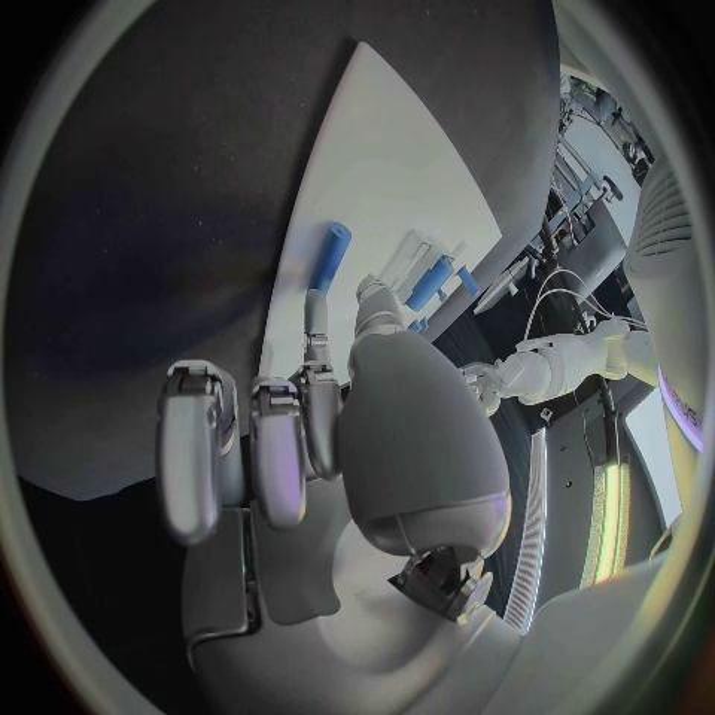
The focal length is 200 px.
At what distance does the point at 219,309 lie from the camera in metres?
0.114

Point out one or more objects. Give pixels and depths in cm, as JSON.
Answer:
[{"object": "blue peg", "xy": [328, 258], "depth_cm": 11.4}, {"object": "task board", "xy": [404, 166], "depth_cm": 10.2}]

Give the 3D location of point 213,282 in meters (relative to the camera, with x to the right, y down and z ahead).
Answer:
(-0.080, -0.035, 0.097)

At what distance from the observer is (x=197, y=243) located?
0.247ft

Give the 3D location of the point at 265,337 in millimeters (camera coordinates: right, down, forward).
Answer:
(-73, -14, 162)

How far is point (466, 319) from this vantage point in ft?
7.464

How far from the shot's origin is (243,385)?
0.676 feet

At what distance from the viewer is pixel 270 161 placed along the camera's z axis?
0.225 ft

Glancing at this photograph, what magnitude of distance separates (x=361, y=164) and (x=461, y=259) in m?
0.223

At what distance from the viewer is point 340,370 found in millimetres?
348

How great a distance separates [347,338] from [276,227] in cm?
17.5

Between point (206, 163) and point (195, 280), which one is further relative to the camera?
point (195, 280)

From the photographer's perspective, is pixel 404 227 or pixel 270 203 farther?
pixel 404 227

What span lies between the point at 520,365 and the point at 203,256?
0.478 m

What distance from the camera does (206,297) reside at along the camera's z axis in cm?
10.1

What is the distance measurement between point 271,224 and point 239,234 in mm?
18

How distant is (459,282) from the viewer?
0.350 metres

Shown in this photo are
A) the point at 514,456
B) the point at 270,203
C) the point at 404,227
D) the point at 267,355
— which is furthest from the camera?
the point at 514,456
